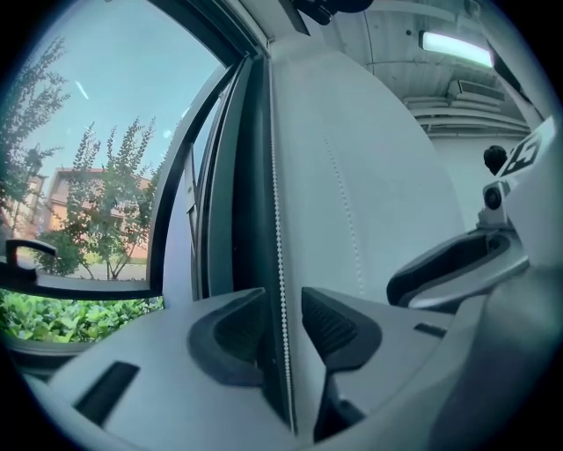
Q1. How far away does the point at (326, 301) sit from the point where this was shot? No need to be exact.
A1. Approx. 7 centimeters

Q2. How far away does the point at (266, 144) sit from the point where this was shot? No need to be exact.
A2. Approx. 19 centimeters

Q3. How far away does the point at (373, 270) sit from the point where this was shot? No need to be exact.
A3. Approx. 12 centimeters

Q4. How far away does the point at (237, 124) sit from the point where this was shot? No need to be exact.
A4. Approx. 19 centimeters

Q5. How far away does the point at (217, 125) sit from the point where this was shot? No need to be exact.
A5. Approx. 17 centimeters

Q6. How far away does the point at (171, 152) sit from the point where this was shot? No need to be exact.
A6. Approx. 23 centimeters

